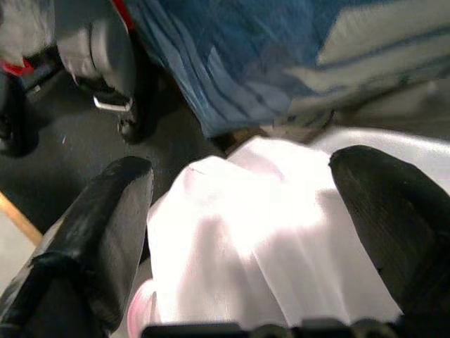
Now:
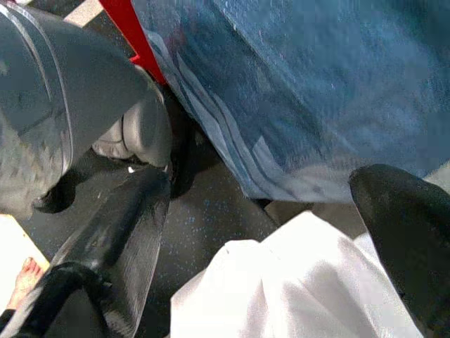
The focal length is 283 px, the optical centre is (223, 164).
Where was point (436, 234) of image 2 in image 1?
on the gripper
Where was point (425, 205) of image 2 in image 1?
on the gripper
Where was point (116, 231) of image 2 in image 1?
on the gripper
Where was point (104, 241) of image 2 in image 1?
on the gripper
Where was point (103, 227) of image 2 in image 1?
on the gripper
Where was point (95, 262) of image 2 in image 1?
on the gripper
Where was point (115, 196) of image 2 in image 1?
on the gripper
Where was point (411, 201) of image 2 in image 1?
on the gripper
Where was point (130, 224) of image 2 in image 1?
on the gripper
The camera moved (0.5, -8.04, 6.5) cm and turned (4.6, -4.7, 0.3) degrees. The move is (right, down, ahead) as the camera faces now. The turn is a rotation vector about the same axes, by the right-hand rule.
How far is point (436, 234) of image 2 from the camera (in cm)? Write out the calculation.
Same point in image 1: it moves with the camera, so can't triangulate
Depth by eye ≈ 6.3 cm
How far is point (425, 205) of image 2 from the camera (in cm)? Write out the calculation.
Same point in image 1: it moves with the camera, so can't triangulate
Depth by eye ≈ 6.9 cm
